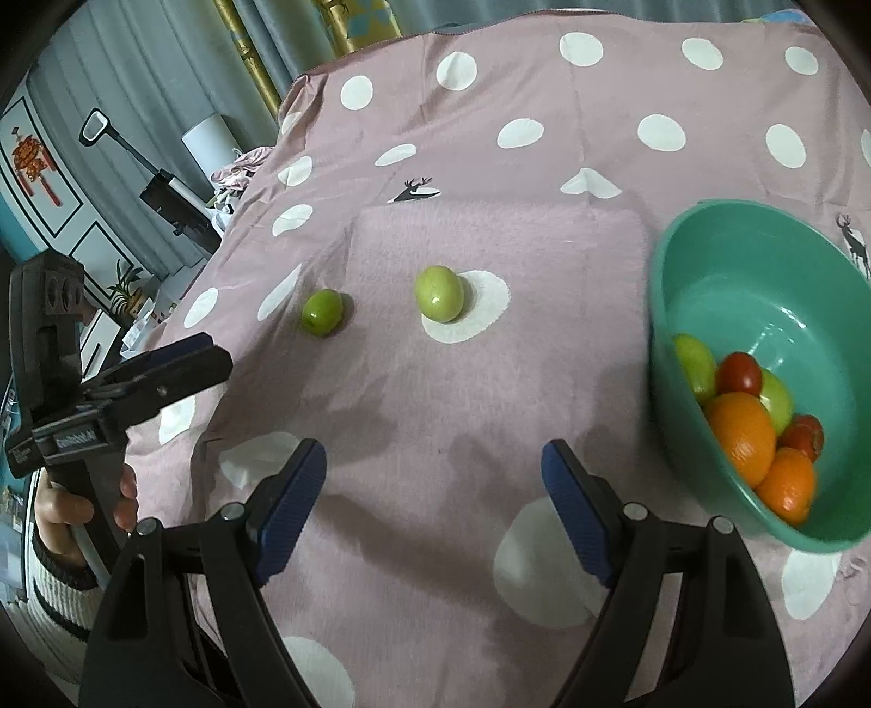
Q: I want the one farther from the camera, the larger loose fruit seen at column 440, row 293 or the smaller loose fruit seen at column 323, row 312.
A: The smaller loose fruit.
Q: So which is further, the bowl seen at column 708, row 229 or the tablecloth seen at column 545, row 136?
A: The tablecloth.
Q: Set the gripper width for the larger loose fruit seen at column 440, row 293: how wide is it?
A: ~3.8 cm.
